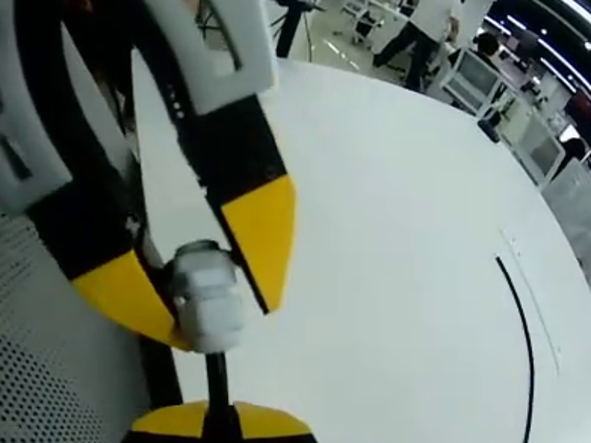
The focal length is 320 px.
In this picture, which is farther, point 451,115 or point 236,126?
point 451,115

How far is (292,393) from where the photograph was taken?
7.96 inches

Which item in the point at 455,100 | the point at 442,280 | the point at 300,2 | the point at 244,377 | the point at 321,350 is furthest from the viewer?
the point at 455,100

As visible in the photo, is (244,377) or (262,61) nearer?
(262,61)

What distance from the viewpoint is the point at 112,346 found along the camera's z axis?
0.578 ft

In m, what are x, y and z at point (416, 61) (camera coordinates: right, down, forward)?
(1.525, -1.921, 3.301)

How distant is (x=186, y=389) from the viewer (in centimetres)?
17.6

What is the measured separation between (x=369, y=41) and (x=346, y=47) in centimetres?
62.1

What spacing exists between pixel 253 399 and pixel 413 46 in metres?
4.277

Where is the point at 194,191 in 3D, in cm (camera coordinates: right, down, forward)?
(-9.2, -2.9, 28.3)

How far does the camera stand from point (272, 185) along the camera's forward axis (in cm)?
7.5

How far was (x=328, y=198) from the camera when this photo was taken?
348 mm

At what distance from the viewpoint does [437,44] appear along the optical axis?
3099mm

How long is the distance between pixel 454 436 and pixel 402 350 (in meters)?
0.107

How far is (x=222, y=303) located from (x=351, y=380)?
192mm

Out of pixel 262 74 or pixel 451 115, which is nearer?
pixel 262 74

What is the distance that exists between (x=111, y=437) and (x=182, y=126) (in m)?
0.191

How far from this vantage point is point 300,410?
0.197m

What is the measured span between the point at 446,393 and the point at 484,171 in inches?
22.58

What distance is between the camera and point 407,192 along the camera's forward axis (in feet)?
1.397

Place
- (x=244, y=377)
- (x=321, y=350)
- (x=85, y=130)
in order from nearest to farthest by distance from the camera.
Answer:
(x=85, y=130)
(x=244, y=377)
(x=321, y=350)

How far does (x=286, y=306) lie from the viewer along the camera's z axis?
24.5 cm

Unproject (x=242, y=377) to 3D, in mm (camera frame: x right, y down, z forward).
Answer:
(-33, 105, 196)
